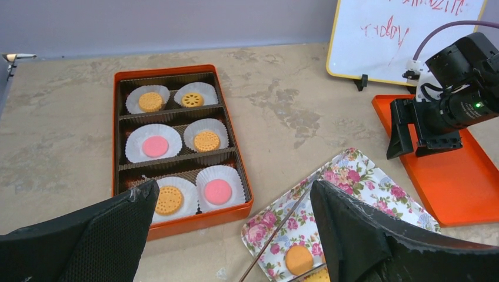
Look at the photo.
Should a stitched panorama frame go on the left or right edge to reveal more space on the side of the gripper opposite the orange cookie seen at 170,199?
right

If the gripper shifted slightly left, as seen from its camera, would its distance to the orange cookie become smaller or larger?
smaller

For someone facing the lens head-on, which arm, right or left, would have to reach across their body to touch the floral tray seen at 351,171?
right

